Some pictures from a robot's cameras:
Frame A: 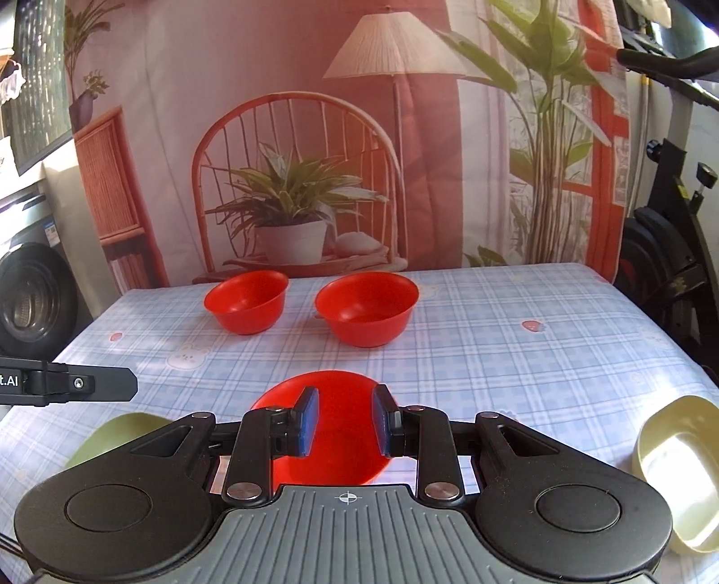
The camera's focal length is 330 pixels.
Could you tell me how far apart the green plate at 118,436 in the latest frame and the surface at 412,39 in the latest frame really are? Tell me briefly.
69.1 centimetres
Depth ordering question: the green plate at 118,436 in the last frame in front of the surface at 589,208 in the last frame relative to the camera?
Yes
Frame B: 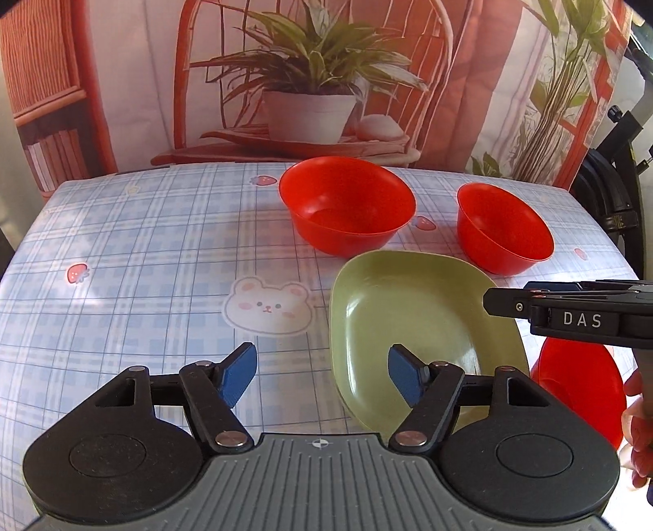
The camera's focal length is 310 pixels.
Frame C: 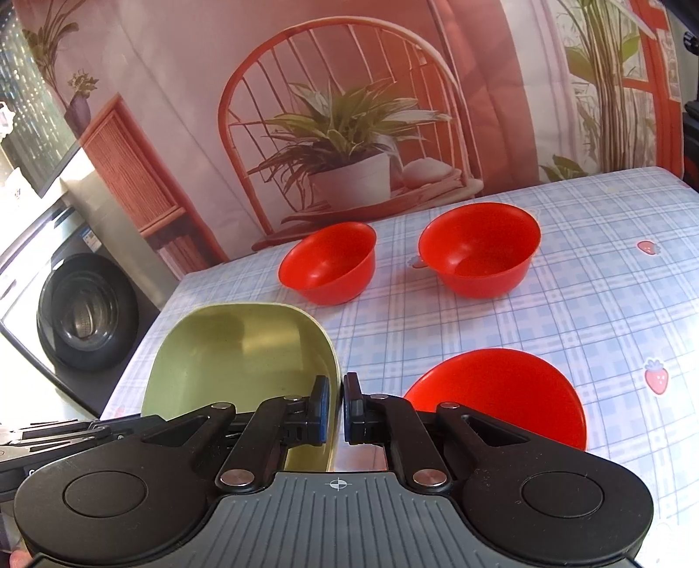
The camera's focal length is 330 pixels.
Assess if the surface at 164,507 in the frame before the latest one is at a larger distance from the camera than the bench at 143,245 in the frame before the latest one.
No
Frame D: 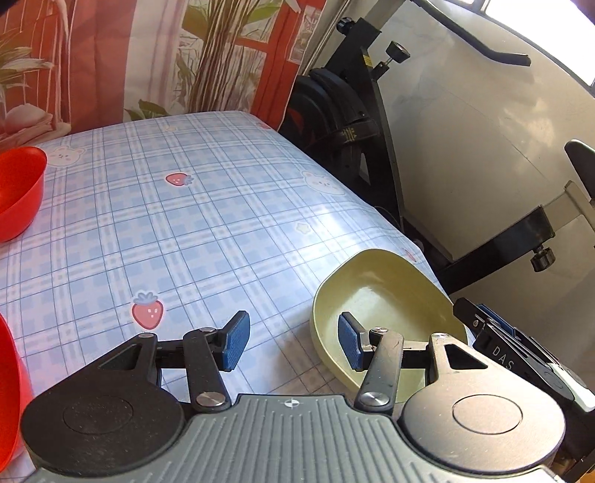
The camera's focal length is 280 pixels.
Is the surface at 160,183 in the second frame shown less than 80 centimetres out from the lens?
Yes
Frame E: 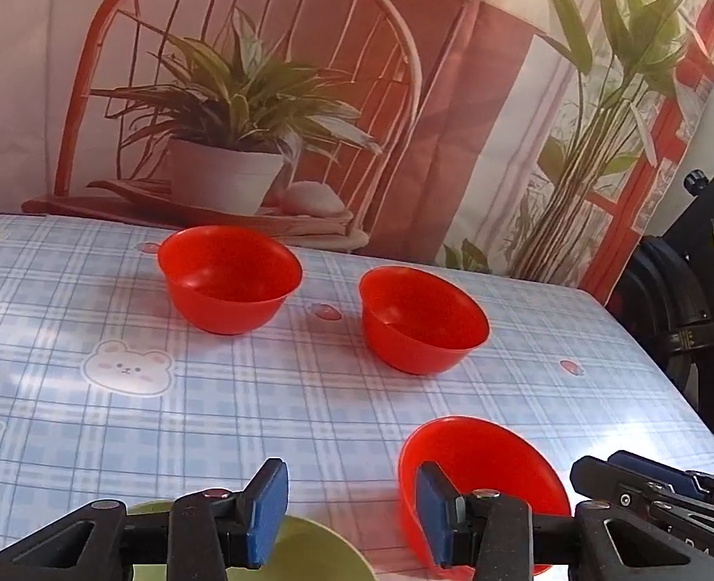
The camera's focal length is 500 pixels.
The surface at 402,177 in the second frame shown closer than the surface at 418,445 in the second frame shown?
No
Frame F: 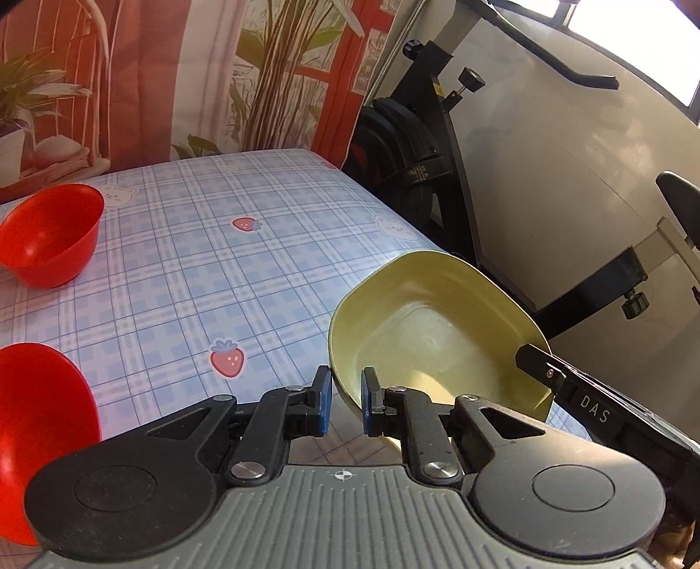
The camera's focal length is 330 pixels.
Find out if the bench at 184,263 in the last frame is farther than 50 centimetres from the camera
No
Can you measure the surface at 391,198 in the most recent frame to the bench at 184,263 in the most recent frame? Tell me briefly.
approx 58.5 centimetres
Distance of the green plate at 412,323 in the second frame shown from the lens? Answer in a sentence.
That's 21.3 centimetres.
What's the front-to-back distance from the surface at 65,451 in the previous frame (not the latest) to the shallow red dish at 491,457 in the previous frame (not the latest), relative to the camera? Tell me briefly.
Looks like 6.1 centimetres.
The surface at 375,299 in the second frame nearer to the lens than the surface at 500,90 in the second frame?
Yes
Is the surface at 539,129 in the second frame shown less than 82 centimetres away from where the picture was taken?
Yes
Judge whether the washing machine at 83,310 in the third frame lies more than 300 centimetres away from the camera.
No
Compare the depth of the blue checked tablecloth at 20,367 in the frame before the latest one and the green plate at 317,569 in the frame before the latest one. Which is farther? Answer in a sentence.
The blue checked tablecloth sits farther back.
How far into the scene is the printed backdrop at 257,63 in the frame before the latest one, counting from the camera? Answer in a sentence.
The printed backdrop at 257,63 in the frame before the latest one sits about 53.0 centimetres away.
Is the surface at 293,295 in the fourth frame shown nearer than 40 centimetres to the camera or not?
Yes
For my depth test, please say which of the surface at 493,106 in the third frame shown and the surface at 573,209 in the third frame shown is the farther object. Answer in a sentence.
The farther one is the surface at 493,106 in the third frame shown.
